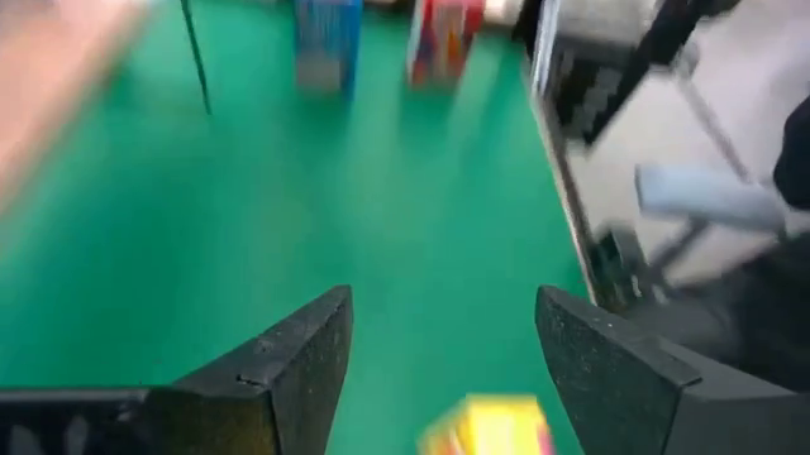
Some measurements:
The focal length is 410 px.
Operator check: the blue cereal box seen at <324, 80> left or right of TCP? It's left for the blue cereal box seen at <324, 80>.
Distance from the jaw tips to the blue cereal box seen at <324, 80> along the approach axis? 0.427 m in the pointing direction.
